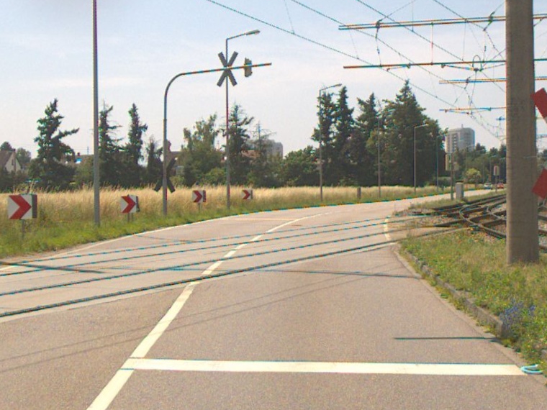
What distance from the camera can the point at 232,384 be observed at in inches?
339

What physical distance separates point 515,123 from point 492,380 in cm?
877

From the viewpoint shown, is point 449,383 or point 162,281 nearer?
point 449,383

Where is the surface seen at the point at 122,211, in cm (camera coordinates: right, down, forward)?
(-468, 21, 3613)

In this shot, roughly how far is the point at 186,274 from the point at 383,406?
1037 centimetres

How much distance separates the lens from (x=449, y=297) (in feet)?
47.8

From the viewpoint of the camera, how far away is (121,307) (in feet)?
43.0

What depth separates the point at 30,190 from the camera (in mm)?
30950

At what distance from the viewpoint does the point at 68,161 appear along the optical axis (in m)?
25.3

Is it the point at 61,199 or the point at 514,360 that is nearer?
the point at 514,360

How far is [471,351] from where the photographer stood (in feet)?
33.7

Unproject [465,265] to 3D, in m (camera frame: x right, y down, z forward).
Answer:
(2.82, 0.84, 17.11)

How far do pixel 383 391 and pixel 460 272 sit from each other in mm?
7399

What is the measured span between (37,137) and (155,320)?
44.8 ft

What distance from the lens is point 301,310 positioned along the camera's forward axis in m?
13.2

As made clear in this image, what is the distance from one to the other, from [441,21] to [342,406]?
126 feet

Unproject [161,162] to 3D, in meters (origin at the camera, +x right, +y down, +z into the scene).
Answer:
(-4.21, -1.52, 43.66)

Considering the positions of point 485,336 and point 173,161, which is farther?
point 173,161

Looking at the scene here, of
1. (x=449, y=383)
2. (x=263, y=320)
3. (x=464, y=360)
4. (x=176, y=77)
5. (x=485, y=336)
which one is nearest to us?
(x=449, y=383)

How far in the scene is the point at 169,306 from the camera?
13.3 metres

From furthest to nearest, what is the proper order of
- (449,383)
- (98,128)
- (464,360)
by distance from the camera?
(98,128) > (464,360) > (449,383)

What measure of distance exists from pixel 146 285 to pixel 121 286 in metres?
0.33

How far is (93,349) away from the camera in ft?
33.1
